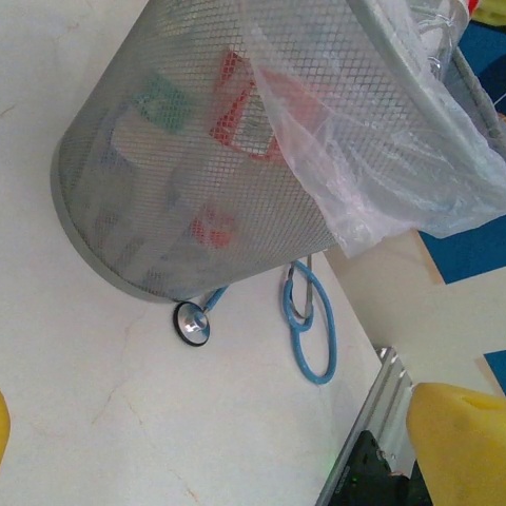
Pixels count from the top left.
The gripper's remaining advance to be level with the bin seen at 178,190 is 196 mm.
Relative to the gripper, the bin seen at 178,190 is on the left.
